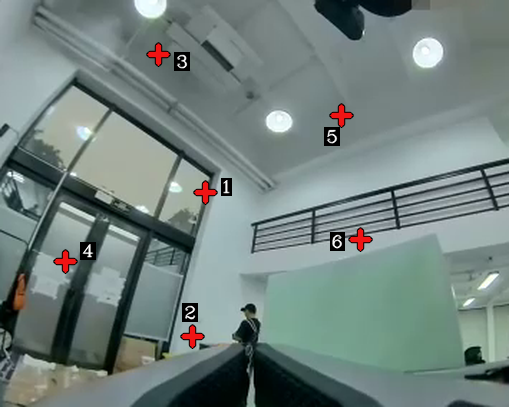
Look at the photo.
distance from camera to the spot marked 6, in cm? approx. 302 cm
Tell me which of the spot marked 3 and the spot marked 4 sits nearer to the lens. the spot marked 4
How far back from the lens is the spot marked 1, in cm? approx. 448 cm
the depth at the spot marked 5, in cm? approx. 436 cm
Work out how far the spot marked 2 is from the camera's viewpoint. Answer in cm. approx. 304 cm
